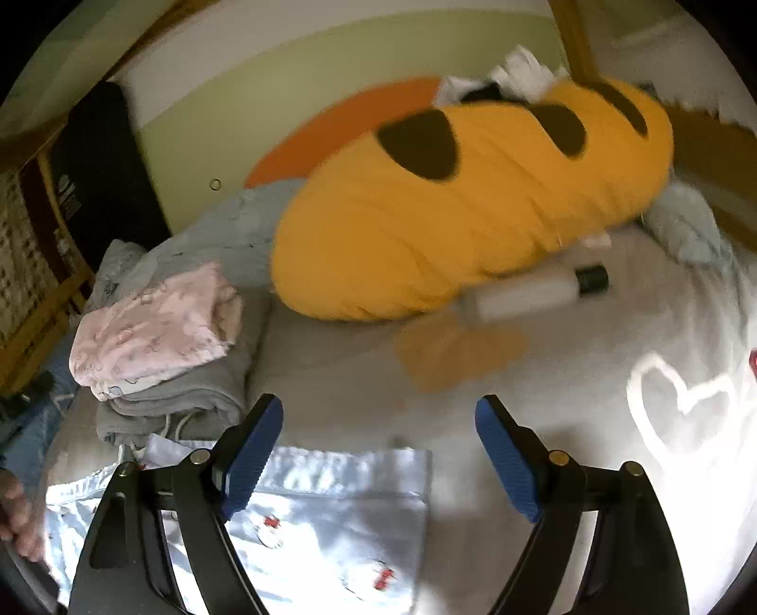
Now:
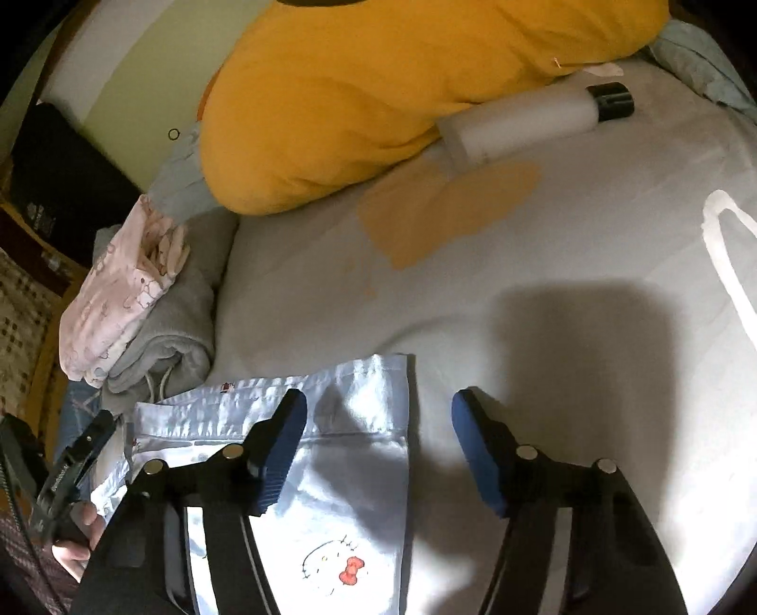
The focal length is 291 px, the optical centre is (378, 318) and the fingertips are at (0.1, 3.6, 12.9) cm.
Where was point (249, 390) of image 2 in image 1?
[290, 456]
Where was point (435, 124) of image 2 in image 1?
[462, 288]
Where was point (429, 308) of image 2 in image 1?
[444, 424]
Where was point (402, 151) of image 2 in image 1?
[434, 304]
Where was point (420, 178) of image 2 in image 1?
[443, 327]
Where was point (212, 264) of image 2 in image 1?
[253, 340]
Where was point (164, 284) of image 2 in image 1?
[225, 349]
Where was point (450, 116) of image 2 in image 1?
[474, 286]
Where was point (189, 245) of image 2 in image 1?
[243, 320]
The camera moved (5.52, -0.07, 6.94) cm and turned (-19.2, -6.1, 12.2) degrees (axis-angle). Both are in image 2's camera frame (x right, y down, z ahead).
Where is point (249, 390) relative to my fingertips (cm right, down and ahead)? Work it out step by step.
Same point in image 1: (290, 456)
Lens distortion: large, but it has little effect on this depth
Without the rotation = (290, 456) rotated by (19.2, 6.1, -12.2) degrees = (347, 359)
Disparity in x = 347 - 249 = 98 px
Pixels from centre = 347 - 378 = -31 px
Depth = (focal length * move right - pixels from centre * move ahead) / disparity = (291 * 5.52 - (-31) * 6.94) / 98 = (1606.32 - (-215.14)) / 98 = 1821.46 / 98 = 18.6 cm
Right of the camera: about -9.1 cm
Down from the camera: about 5.0 cm
From the fingertips = (right, down, depth) - fingertips = (-9.1, 5.0, 18.6) - (0.1, 3.6, 12.9) = (-9.2, 1.4, 5.7) cm
Between the fingers? no
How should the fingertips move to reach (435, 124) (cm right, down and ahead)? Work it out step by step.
Same point in image 1: (462, 288)
Lens distortion: too large to triangulate
Depth by eye: about 15.1 cm
Right of the camera: about 3.6 cm
Down from the camera: about -12.3 cm
From the fingertips = (right, down, depth) - fingertips = (3.6, -12.3, 15.1) - (0.1, 3.6, 12.9) = (3.5, -15.9, 2.2) cm
Between the fingers? no
